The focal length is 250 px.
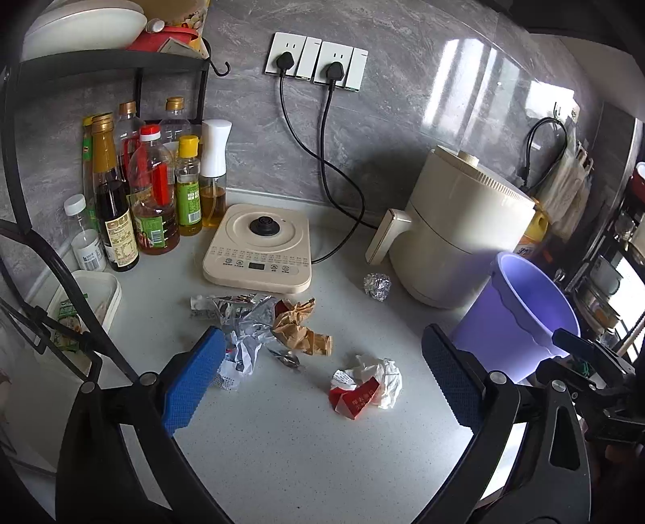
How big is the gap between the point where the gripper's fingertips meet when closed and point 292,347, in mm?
184

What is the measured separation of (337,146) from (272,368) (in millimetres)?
408

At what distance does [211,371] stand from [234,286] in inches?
10.39

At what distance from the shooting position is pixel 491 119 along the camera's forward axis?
1.324 ft

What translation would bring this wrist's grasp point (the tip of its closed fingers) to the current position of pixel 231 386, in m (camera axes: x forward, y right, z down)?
(0.094, -0.095, 0.100)

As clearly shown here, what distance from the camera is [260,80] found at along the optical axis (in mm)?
359

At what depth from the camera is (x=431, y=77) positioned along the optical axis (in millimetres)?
359

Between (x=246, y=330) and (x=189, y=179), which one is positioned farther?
(x=189, y=179)

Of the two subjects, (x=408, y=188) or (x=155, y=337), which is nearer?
(x=155, y=337)

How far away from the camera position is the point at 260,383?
0.840 ft

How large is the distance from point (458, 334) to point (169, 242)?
50.7cm

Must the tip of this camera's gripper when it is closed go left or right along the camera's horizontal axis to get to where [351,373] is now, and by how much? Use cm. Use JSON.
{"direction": "right", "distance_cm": 3.8}

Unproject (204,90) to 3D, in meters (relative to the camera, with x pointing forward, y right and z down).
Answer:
(0.337, -0.213, -0.306)

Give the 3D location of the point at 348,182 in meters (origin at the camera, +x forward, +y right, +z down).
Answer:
(0.506, 0.055, -0.160)

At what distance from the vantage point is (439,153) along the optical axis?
360mm

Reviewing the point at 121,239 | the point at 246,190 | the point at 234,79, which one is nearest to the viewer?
the point at 121,239

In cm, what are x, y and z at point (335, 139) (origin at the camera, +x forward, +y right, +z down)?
(44.6, 2.6, -23.3)

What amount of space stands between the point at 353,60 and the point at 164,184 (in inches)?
15.02

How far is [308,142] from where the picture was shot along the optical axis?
0.447 m

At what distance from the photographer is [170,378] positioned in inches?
2.59

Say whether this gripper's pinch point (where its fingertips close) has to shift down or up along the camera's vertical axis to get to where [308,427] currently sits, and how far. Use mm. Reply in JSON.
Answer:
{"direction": "down", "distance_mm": 150}

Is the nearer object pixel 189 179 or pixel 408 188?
pixel 189 179

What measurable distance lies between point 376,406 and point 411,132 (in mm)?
488

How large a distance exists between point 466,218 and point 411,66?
315mm

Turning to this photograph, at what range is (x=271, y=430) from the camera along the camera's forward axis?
0.702ft

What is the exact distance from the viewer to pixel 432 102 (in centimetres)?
39.5

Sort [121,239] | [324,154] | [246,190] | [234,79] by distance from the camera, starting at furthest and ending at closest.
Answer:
[246,190], [324,154], [234,79], [121,239]
